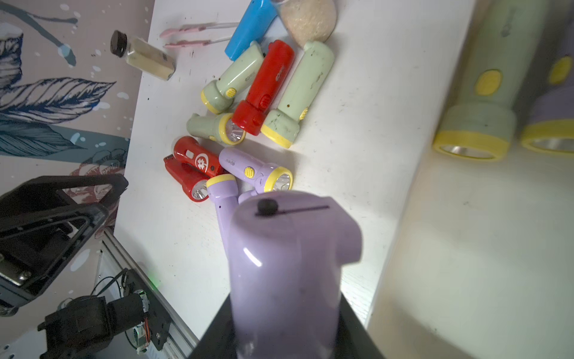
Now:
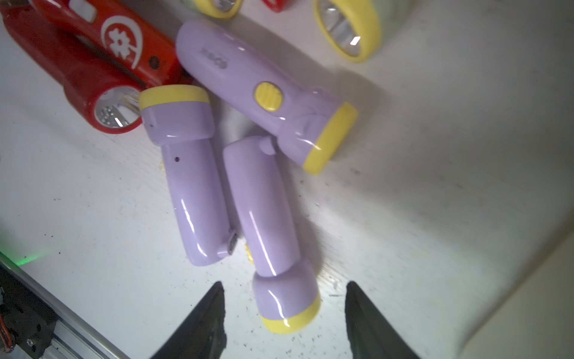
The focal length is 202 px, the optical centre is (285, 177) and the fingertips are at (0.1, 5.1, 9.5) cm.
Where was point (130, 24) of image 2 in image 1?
[204, 155]
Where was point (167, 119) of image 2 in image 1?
[215, 190]
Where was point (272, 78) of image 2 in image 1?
[251, 164]
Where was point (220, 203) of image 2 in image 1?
[240, 227]
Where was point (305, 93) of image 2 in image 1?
[262, 167]
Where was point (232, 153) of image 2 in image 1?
[240, 199]
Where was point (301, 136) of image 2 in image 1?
[260, 185]
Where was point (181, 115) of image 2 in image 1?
[220, 187]
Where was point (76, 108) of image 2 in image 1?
[185, 193]
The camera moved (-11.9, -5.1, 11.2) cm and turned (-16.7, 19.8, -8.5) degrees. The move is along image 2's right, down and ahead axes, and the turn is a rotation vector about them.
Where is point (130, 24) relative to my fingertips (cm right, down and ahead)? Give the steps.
Match in image 1: (204, 155)
Lens distortion: small, but non-square pixels can throw off triangulation
Depth by eye ≈ 13.6 cm
Right of the camera ≈ -10.5 cm
Down from the camera ≈ -9.7 cm
Offset = (right, down, depth) - fingertips = (-10.5, -9.7, 13.6) - (0.1, 5.1, 9.5) = (-10.6, -14.8, 4.1) cm
Would the fingertips close on that exact spot? no
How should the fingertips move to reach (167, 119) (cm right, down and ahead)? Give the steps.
Match in image 1: (215, 190)
Lens distortion: small, but non-square pixels can throw off triangulation
Depth by eye ≈ 12.7 cm
Right of the camera ≈ -7.4 cm
Down from the camera ≈ -3.4 cm
Offset = (right, down, depth) - fingertips = (-7.4, -3.4, 12.7) - (0.1, 5.1, 9.5) = (-7.5, -8.5, 3.2) cm
Would the fingertips close on that exact spot? no
